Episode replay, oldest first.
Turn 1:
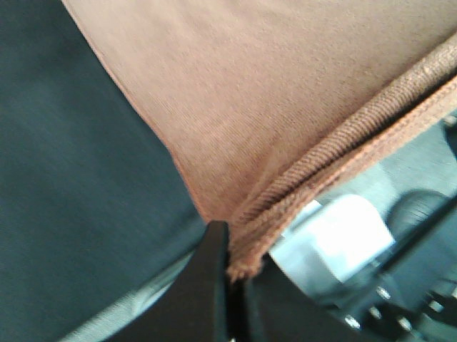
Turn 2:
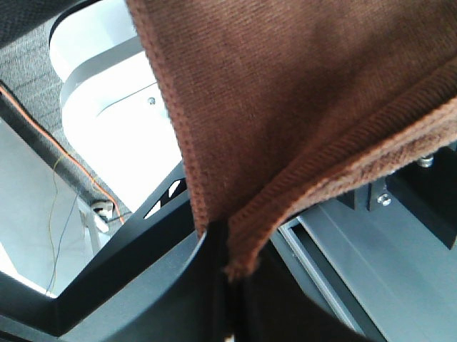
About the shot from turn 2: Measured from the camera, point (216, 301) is 7 cm away.
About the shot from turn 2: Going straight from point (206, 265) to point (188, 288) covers 1 cm.
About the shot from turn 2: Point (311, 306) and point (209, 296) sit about 2 cm from each other.
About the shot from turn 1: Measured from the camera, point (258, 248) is 9 cm away.
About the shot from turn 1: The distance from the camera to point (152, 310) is 7 cm.
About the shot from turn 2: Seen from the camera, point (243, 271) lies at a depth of 9 cm.
